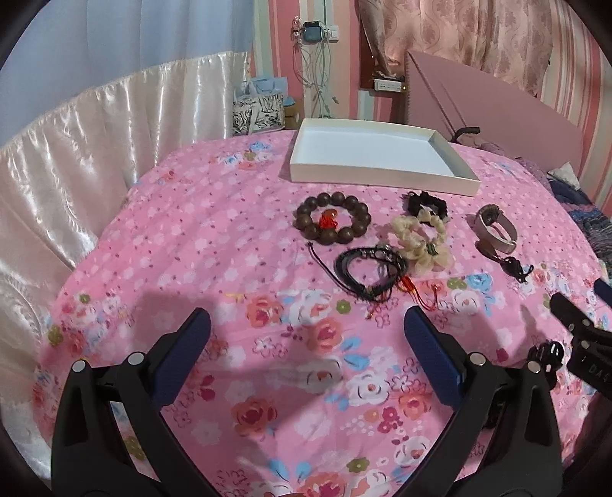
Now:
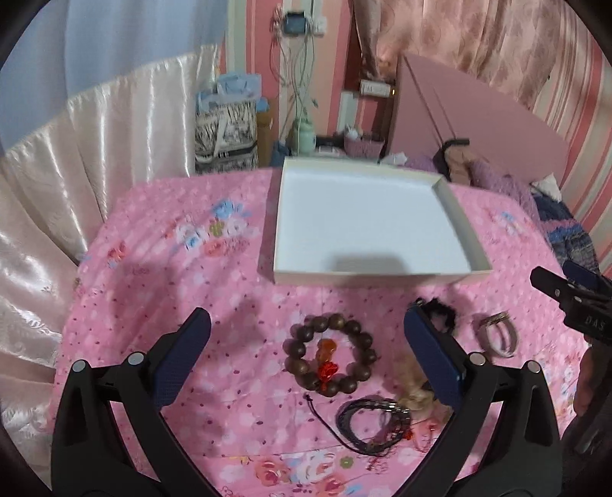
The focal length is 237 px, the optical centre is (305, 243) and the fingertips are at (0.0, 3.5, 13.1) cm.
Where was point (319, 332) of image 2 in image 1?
[323, 206]
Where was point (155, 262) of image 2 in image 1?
[199, 174]
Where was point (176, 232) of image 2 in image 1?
[217, 160]
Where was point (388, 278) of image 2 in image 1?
[383, 173]
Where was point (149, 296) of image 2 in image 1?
[191, 191]
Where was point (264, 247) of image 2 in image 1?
[285, 165]
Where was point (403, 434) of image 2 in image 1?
[402, 279]
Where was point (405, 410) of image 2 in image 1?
[401, 259]
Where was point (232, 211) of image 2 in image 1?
[262, 148]
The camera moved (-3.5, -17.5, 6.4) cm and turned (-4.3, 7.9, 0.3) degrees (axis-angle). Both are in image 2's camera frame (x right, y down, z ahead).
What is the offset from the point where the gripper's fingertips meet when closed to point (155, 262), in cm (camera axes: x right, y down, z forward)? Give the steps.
Same point in image 1: (199, 174)
Lens distortion: too large to triangulate
Depth by eye ≈ 27.8 cm
Right of the camera ≈ -20.6 cm
Down from the camera ≈ 2.6 cm
From the fingertips = (right, down, depth) - fingertips = (-20.6, 2.6, 27.8) - (0.0, 3.5, 13.1) = (-20.6, -0.9, 14.7) cm
Between the fingers? no
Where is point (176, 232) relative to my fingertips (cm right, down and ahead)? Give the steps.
Same point in image 1: (217, 160)
Lens distortion: too large to triangulate
Depth by eye ≈ 31.3 cm
Right of the camera ≈ -19.1 cm
Down from the camera ≈ -1.7 cm
From the fingertips = (right, down, depth) - fingertips = (-19.1, -1.7, 31.3) - (0.0, 3.5, 13.1) = (-19.1, -5.2, 18.2) cm
Between the fingers? no
